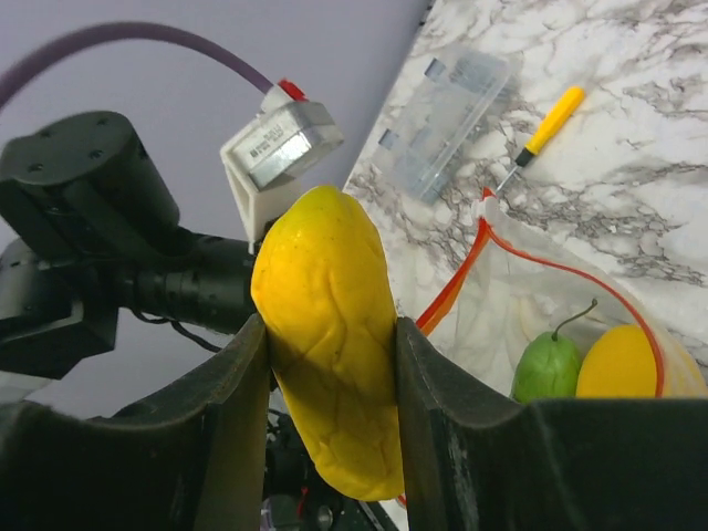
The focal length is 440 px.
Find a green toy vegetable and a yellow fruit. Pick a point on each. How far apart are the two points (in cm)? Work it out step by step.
Green toy vegetable: pixel (549, 365), depth ≈ 26.9 cm
Yellow fruit: pixel (321, 292), depth ≈ 12.0 cm
Gap across the image ≈ 14.0 cm
Depth gap = 26.9 - 12.0 = 14.9 cm
Distance = √(gap across the image² + depth gap²) = √(14.0² + 14.9²) = 20.4 cm
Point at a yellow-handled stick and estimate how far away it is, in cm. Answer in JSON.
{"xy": [573, 96], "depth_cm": 46.9}
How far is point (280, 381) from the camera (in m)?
0.119
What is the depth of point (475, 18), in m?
0.647
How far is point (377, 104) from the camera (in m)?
0.814
